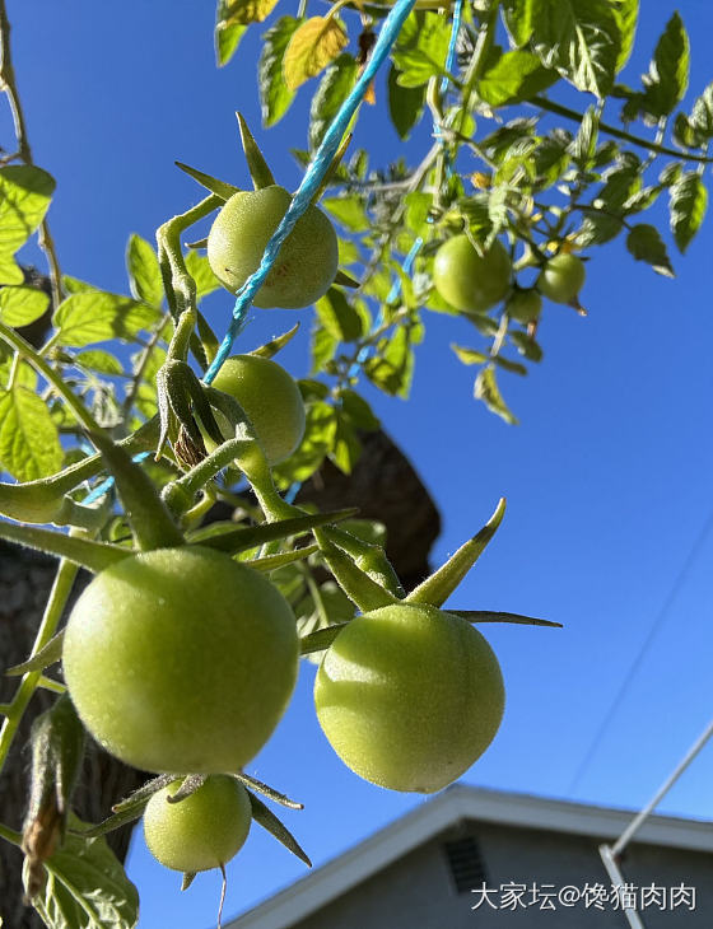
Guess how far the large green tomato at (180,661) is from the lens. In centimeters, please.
14.8 cm.
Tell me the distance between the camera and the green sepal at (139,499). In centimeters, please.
15.3 cm.
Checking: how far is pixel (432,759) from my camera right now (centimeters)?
17.4 cm.
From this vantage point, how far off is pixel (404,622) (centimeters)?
17.1 cm.
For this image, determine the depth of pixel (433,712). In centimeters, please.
17.0 cm.
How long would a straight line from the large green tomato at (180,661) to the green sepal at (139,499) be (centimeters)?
2.2 cm.
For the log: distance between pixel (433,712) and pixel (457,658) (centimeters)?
0.9 cm.
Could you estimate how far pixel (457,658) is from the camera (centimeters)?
17.0 cm.
